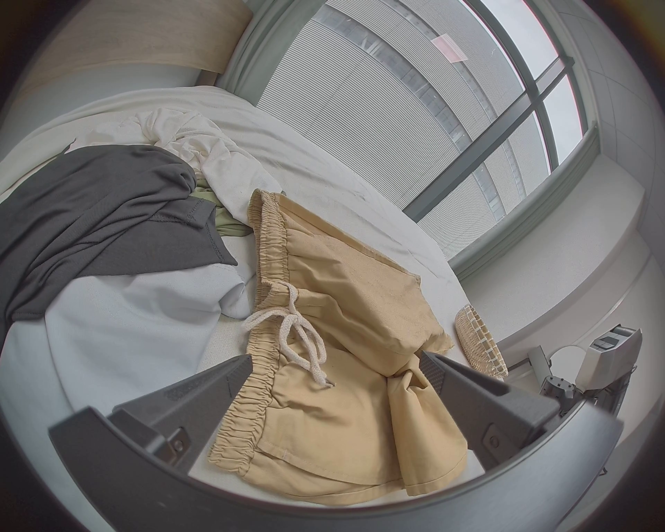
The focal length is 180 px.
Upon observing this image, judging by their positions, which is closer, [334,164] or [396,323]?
[396,323]

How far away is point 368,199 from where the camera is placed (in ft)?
2.427

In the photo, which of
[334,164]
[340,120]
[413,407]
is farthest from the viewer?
[340,120]

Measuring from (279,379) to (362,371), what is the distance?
0.105 m

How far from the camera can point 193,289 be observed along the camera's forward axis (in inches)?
4.58

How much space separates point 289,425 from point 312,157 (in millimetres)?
734

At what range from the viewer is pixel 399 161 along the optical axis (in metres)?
1.101

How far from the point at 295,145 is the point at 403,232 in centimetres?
56.5

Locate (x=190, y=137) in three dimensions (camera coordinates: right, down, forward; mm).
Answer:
(-198, -180, 174)

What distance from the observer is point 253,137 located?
407 millimetres

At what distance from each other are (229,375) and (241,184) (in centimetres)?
24.7

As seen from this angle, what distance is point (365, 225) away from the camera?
0.488m

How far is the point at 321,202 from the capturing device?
1.359 ft

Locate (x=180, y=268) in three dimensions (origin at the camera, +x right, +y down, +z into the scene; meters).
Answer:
(-0.124, 0.002, 0.120)

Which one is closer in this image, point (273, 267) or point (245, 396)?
point (245, 396)

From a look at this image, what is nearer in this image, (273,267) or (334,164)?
(273,267)

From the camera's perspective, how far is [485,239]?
133.5cm

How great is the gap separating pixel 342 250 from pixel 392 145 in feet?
3.637

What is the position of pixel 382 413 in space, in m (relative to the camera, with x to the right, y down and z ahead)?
(0.059, 0.175, 0.171)

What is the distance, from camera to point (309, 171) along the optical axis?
1.564 ft

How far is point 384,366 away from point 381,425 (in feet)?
0.241

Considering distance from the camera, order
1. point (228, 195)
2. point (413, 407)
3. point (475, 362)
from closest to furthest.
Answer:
point (413, 407) → point (228, 195) → point (475, 362)

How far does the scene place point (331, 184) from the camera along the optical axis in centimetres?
52.5
